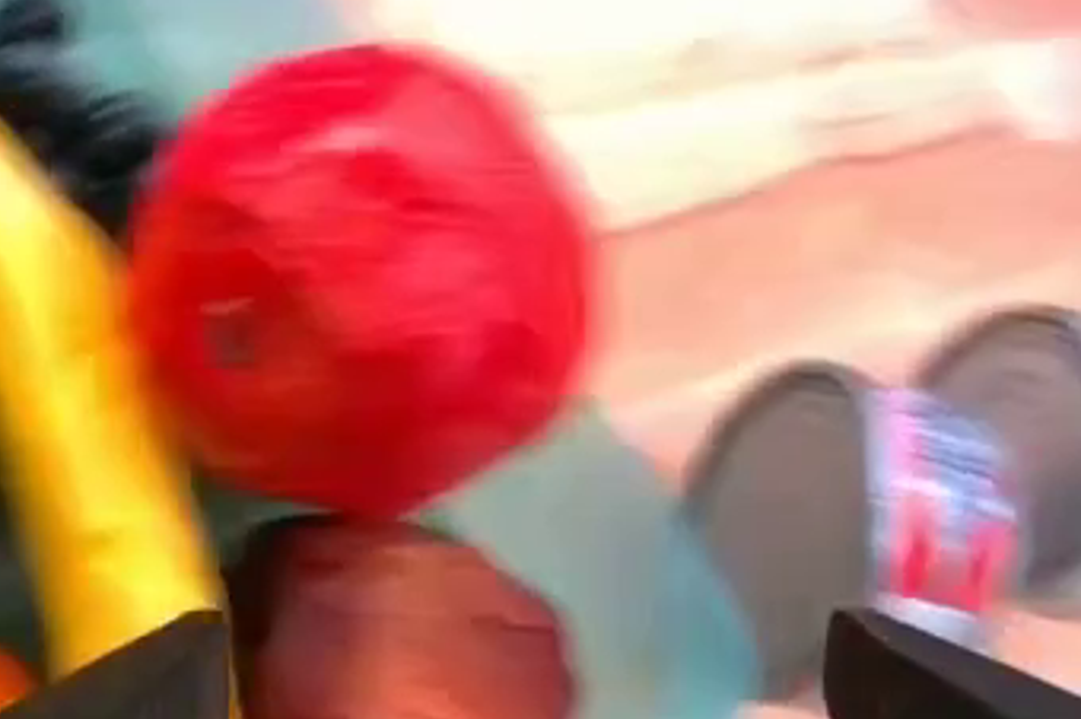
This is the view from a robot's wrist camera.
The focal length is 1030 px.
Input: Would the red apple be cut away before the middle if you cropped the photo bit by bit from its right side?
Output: no
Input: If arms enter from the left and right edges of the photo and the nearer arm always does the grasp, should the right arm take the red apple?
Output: no
